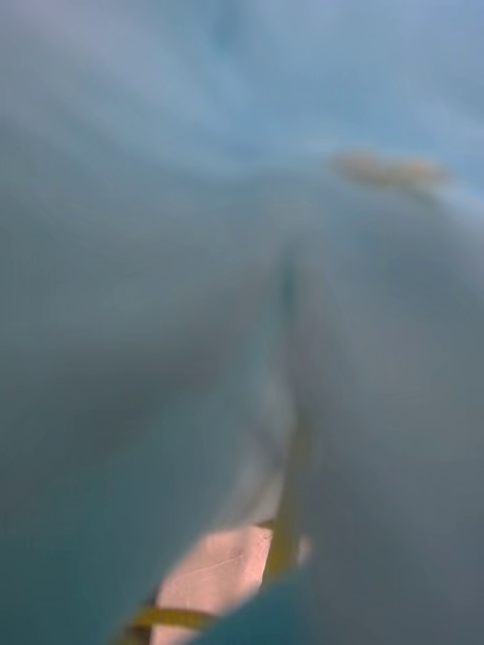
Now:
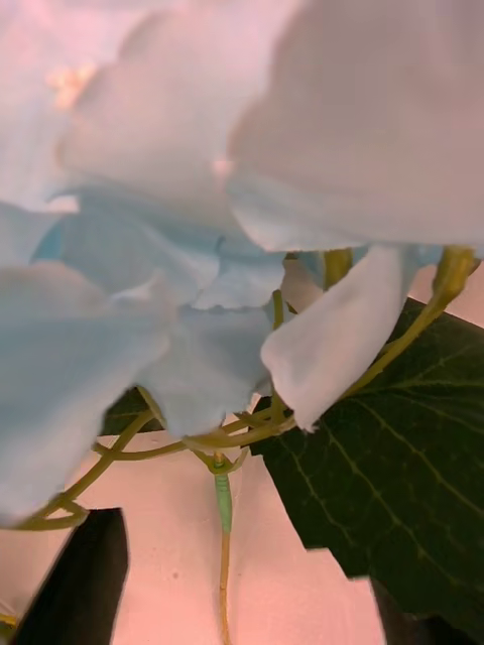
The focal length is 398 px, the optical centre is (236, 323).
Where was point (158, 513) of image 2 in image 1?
out of view
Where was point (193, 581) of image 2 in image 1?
out of view
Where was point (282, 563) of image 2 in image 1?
out of view
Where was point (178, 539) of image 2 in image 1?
out of view
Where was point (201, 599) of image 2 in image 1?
out of view
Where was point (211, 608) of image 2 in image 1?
out of view
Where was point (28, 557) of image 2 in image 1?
out of view
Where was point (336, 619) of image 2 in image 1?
out of view
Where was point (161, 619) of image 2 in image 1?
out of view
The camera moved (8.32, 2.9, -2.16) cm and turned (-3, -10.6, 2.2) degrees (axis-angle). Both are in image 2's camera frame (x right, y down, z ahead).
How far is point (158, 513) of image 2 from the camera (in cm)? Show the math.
In image 1: out of view, so can't triangulate
Depth ≈ 14.6 cm
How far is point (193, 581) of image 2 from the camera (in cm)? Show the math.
In image 1: out of view, so can't triangulate
Depth ≈ 15.6 cm
